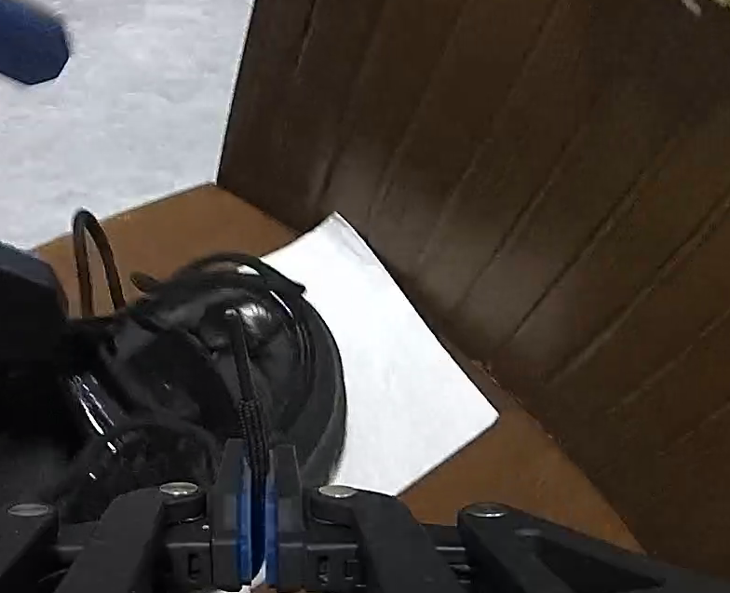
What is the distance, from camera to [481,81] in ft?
0.972

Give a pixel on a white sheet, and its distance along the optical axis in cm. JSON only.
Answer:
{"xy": [397, 365], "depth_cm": 36.3}

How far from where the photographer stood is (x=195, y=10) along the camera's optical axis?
1116mm

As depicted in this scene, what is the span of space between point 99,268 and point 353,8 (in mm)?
179

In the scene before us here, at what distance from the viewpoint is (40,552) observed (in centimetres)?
7.5

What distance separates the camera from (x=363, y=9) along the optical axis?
298 mm

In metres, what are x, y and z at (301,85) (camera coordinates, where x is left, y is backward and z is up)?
(0.030, -0.341, 0.107)

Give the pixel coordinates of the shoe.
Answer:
(248, 365)

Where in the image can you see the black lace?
(252, 411)

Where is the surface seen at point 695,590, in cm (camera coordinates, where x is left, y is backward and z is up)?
(-3.9, -6.8, -3.3)

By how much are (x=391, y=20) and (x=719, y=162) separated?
0.515ft

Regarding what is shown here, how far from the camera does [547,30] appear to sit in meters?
0.265

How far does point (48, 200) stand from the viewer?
837 millimetres

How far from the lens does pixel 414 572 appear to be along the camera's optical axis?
0.248 ft

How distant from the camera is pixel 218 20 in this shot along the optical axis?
111.2cm

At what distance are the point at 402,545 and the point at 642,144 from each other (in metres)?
0.252

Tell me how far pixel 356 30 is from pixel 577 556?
0.906 ft
